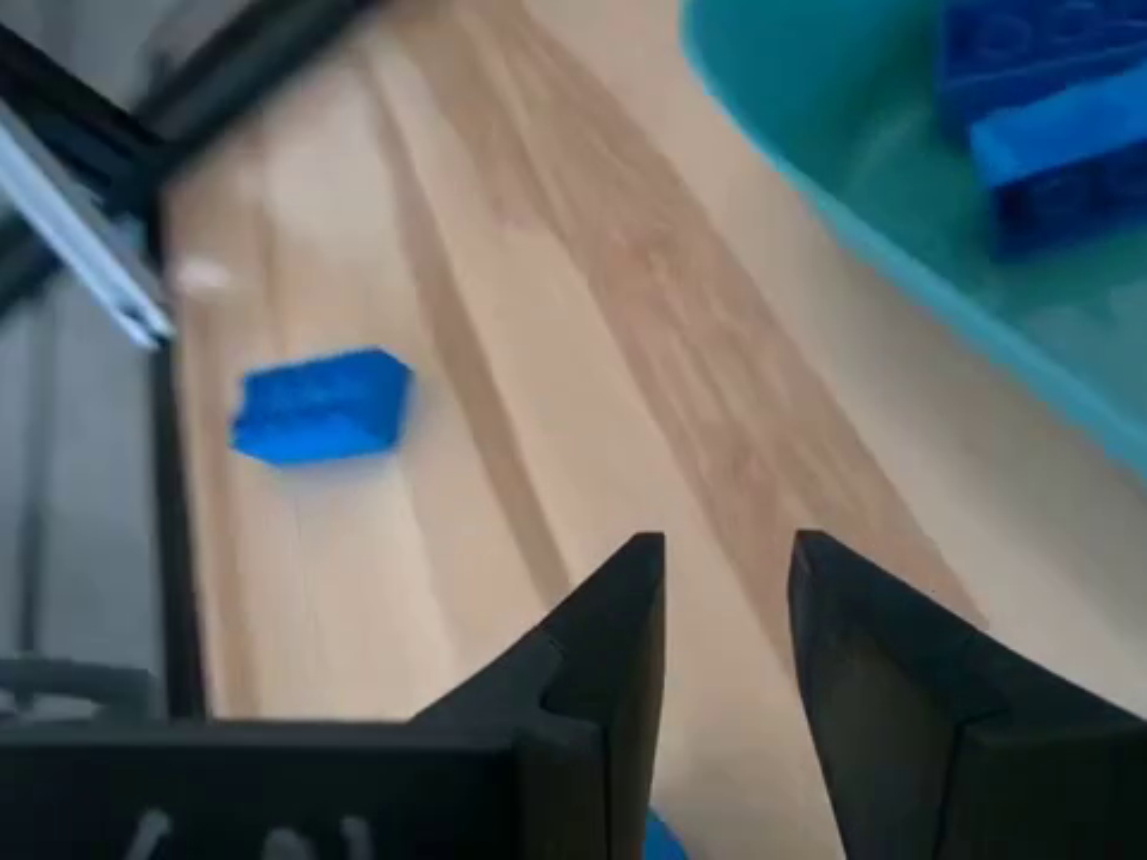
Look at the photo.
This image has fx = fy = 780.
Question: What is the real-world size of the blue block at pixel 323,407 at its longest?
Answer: The physical length of the blue block at pixel 323,407 comes to roughly 2.6 inches.

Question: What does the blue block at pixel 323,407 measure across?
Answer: The real width of the blue block at pixel 323,407 is roughly 1.4 inches.

